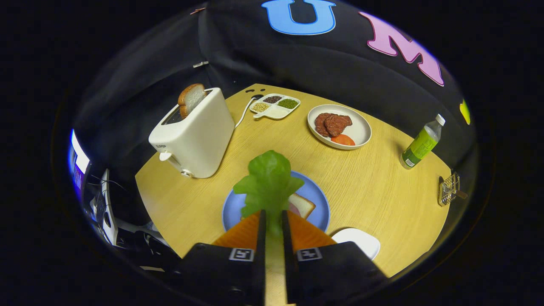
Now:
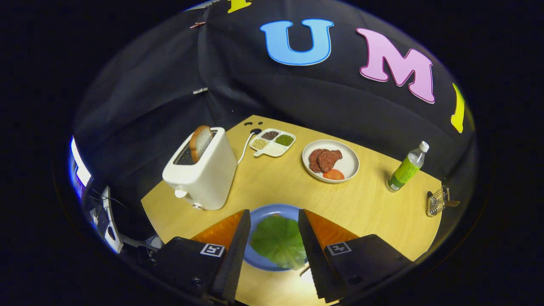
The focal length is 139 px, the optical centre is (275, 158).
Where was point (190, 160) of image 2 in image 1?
[179, 119]
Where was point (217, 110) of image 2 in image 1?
[218, 82]
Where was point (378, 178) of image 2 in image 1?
[392, 151]
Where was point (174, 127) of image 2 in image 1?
[173, 101]
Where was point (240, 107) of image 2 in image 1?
[242, 78]
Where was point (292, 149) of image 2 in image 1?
[296, 112]
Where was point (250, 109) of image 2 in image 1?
[253, 79]
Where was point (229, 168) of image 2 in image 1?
[224, 130]
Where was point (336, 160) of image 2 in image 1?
[346, 126]
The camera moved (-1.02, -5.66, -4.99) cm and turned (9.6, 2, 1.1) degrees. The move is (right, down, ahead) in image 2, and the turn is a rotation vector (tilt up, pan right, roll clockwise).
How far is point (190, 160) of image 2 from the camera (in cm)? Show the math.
Match in image 1: (179, 119)
Lens distortion: too large to triangulate
Depth by eye ~ 29.8 cm
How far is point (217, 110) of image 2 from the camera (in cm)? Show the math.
Match in image 1: (218, 82)
Lens distortion: too large to triangulate
Depth by eye ~ 90.7 cm
